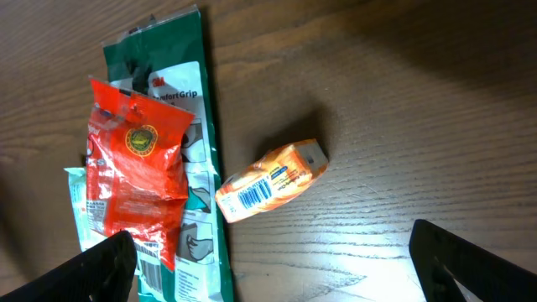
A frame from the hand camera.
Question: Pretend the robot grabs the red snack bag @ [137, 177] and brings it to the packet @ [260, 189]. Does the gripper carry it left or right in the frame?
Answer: Right

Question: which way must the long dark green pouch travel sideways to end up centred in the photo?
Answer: Right

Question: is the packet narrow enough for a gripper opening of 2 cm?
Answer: No

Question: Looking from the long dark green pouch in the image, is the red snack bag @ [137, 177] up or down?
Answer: Down

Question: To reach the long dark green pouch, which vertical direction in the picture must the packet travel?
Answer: Up

